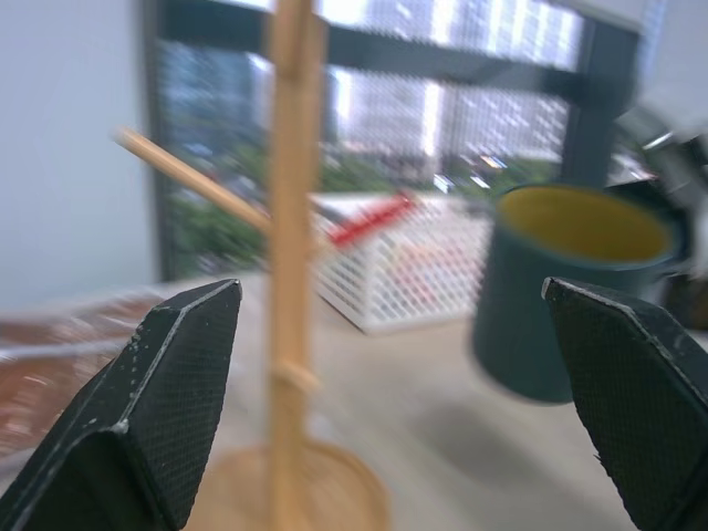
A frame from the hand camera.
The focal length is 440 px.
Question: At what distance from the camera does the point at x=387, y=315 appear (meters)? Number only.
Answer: 0.504

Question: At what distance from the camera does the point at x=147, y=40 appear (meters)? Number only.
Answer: 0.601

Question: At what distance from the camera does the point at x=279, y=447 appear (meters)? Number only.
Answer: 0.250

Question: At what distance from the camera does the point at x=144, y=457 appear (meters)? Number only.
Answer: 0.058

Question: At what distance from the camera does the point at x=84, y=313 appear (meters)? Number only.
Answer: 0.333

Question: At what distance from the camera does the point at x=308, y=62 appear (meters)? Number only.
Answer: 0.179

